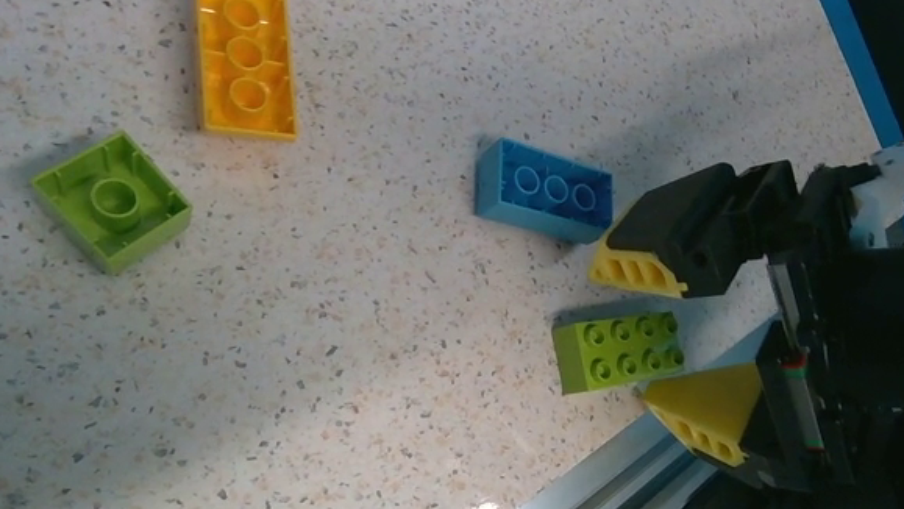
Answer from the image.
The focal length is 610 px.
Q1. is the green eight-stud brick seen at (619, 348) thinner than 7 cm across
A1. yep

Q2. How far is the blue brick seen at (542, 191) away from the green eight-stud brick seen at (619, 348)?
A2. about 8.1 cm

Q3. Can you measure the orange brick seen at (244, 67) to the small green brick seen at (113, 200)?
A3. about 6.8 cm

